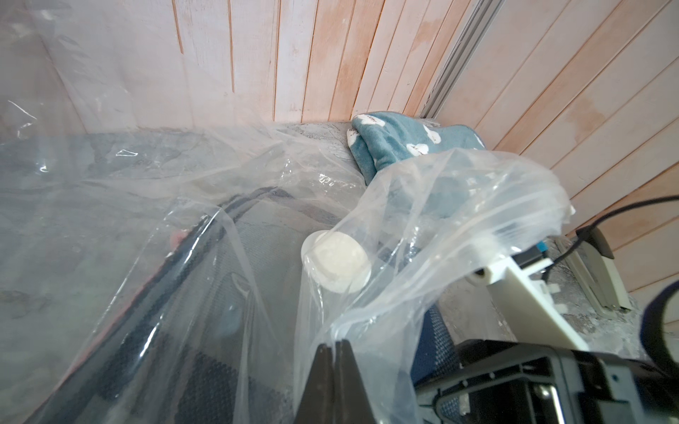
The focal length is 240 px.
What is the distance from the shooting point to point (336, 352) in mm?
83

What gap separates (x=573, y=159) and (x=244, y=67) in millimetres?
644

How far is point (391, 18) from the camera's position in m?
0.46

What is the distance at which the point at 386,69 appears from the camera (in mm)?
525

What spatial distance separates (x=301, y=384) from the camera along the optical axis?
7.31 inches

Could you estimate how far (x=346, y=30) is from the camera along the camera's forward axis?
427 millimetres

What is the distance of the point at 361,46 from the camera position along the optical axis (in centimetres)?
46.0

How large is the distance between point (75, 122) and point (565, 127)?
2.720 feet

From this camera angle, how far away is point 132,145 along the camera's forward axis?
12.98 inches

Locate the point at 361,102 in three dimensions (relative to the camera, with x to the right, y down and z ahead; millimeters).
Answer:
(61, -244, 551)

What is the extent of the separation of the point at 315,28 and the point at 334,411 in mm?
480

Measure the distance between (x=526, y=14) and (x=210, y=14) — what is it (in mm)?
602

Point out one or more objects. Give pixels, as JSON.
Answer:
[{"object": "bag", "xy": [423, 191]}]

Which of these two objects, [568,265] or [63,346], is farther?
[568,265]

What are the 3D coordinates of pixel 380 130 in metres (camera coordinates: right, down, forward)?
(0.080, -0.137, 0.416)

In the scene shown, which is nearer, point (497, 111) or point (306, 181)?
point (306, 181)

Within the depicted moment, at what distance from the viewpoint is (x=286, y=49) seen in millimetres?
398

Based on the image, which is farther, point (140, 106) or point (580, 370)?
point (140, 106)
